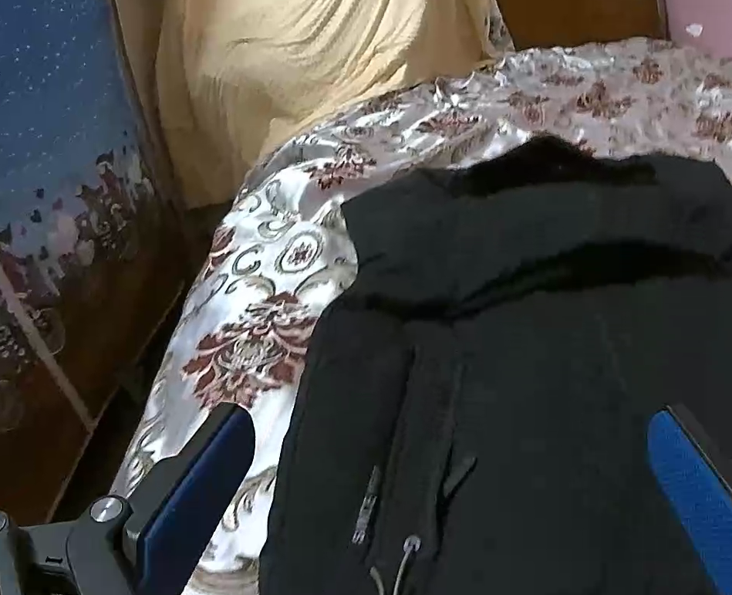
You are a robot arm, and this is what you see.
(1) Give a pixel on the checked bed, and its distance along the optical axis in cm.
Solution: I don't see any checked bed in this image.
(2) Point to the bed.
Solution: 613,97
